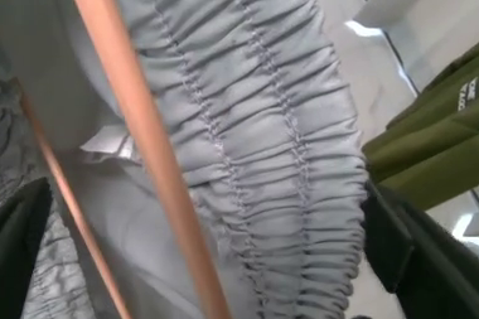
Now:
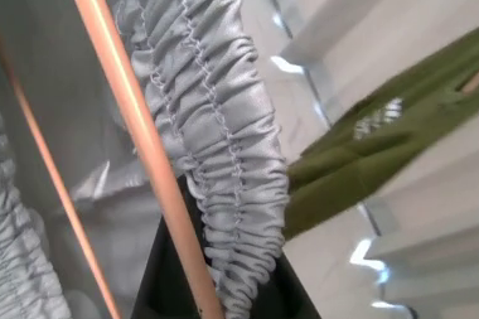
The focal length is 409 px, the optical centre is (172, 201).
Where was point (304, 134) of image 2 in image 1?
[388, 102]
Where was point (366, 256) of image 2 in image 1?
[466, 232]
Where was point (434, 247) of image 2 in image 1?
out of view
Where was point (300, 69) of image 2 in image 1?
[379, 32]
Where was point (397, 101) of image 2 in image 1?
out of view
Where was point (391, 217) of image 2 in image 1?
out of view
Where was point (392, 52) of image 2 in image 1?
out of view
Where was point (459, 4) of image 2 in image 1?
out of view
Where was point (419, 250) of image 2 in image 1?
out of view
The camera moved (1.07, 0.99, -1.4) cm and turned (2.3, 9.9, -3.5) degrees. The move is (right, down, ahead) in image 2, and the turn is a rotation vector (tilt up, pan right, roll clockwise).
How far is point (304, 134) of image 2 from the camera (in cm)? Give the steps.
Match in image 1: (388, 102)
Lens distortion: small
Without the rotation = (388, 102) rotated by (-2.3, -9.9, 3.5) degrees = (308, 136)
Parallax in x = 308 - 304 = 4 px, too small to triangulate
Depth by eye ≈ 153.7 cm
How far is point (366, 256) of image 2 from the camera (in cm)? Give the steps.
Match in image 1: (466, 232)
Lens distortion: too large to triangulate
Depth by eye ≈ 141.0 cm
